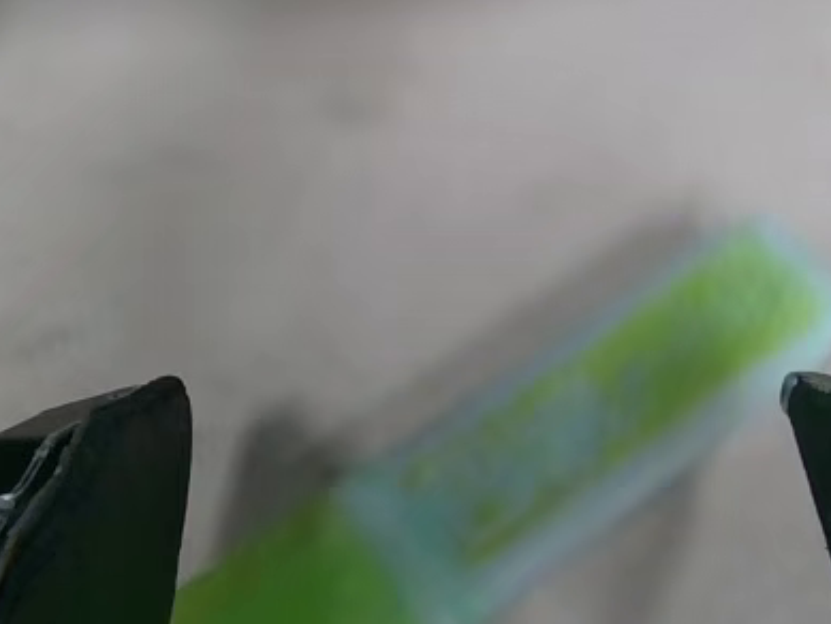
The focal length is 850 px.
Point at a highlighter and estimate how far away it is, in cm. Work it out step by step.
Location: (492, 511)
Edges: (426, 434), (529, 573)
Apparent size = √((529 − 426)² + (573 − 434)²) = 173 px
Physical size ≈ 2.2 cm
Depth = focal length × physical size ÷ apparent size = 850 × 2.2 ÷ 173 = 10.8 cm
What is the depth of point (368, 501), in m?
0.112
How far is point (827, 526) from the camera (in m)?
0.092
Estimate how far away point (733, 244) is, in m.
0.127
